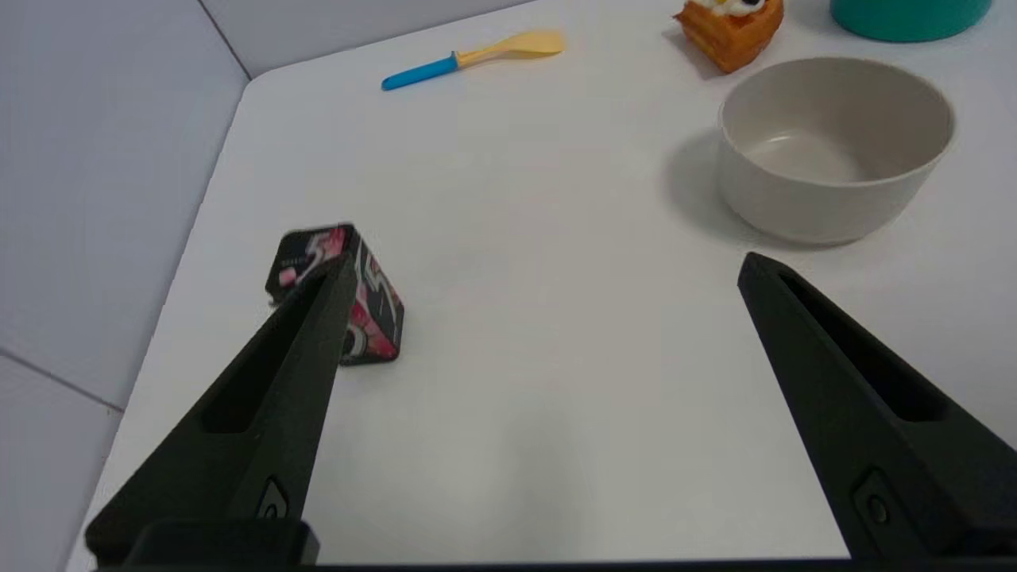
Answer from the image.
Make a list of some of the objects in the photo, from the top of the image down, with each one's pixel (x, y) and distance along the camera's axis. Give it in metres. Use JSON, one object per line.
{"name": "orange waffle toy", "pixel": [732, 42], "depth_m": 0.380}
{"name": "yellow and blue spatula", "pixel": [534, 43], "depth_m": 0.474}
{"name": "beige bowl", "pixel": [827, 150], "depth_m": 0.325}

